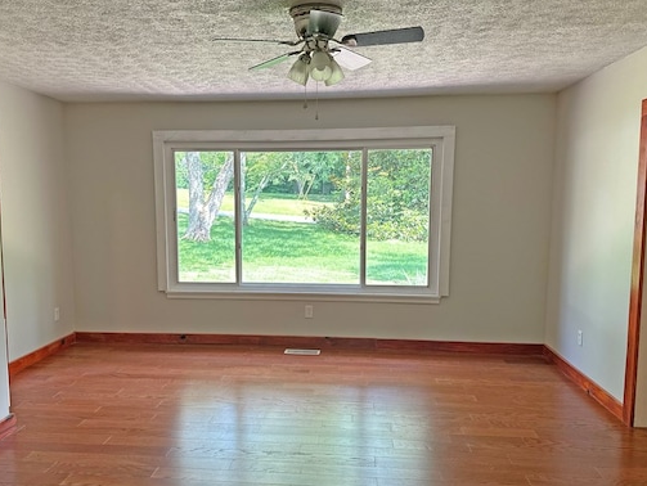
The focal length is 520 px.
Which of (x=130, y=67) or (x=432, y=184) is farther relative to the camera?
(x=432, y=184)

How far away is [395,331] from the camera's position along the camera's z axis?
5.01 m

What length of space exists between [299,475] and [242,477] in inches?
11.5

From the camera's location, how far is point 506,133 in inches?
188

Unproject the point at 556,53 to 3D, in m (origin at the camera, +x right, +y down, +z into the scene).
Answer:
(1.46, -1.19, 3.40)

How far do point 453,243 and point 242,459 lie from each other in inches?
114

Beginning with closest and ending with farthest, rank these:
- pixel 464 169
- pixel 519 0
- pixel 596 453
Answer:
pixel 519 0 → pixel 596 453 → pixel 464 169

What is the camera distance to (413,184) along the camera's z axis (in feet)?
16.2

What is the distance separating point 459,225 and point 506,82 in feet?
4.21

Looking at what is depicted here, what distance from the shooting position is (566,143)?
14.8 ft

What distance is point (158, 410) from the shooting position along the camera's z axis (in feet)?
11.2

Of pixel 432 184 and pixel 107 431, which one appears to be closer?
pixel 107 431

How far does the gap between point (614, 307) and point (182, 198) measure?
373cm

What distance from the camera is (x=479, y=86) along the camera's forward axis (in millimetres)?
4351

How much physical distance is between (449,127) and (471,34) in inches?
72.5

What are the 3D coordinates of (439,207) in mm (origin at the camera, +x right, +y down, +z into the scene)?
(1059, -322, 4864)

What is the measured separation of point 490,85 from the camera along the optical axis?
4.30 metres

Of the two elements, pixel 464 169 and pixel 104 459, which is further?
pixel 464 169

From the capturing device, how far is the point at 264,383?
399cm

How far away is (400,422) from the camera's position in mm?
3322

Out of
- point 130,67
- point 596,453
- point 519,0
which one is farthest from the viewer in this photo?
point 130,67

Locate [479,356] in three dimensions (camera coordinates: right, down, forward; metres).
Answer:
(1.43, 1.05, 4.85)

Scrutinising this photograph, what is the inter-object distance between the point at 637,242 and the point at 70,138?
15.6ft
